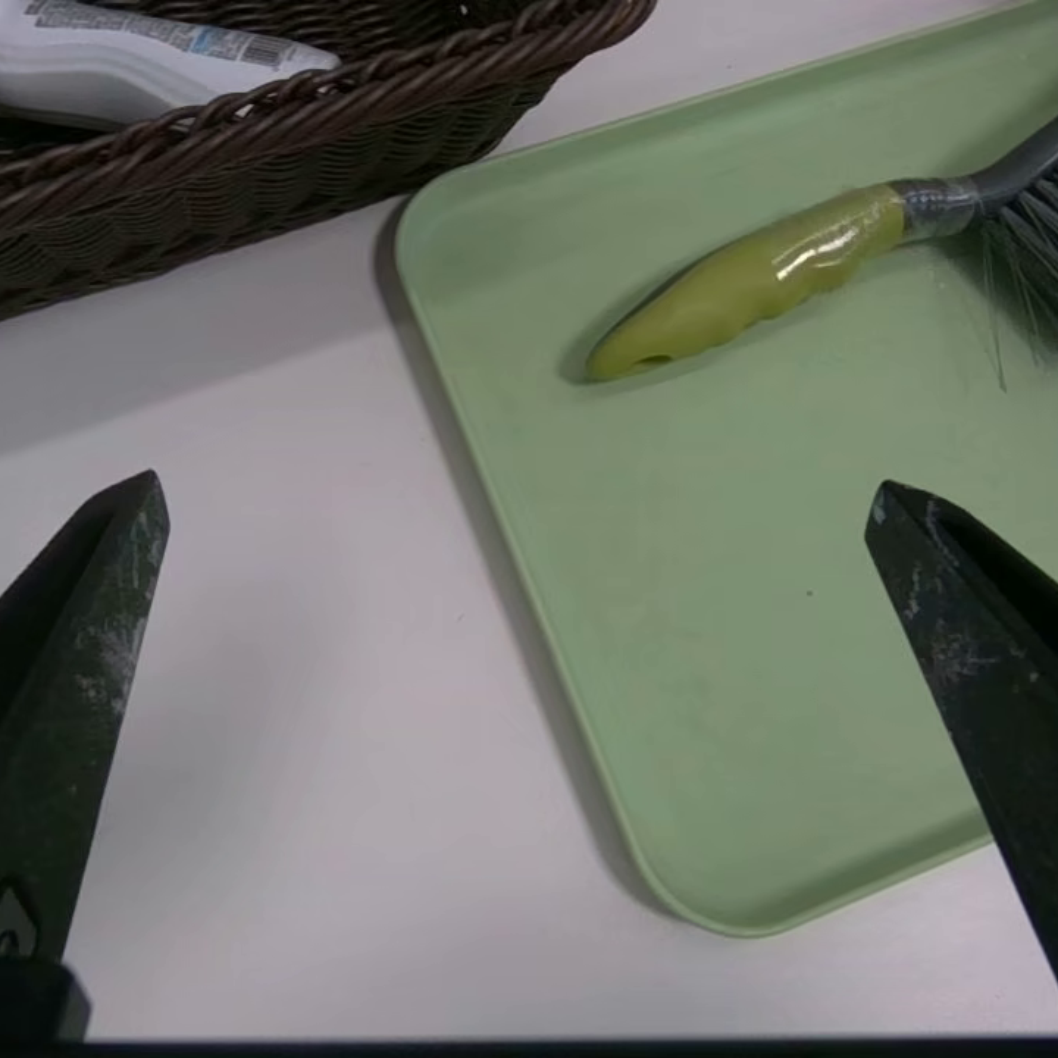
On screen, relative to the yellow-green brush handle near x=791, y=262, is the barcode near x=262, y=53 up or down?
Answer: up
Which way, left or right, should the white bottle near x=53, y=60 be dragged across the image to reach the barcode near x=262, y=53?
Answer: right
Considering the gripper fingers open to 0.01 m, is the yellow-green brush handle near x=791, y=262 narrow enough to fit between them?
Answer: no
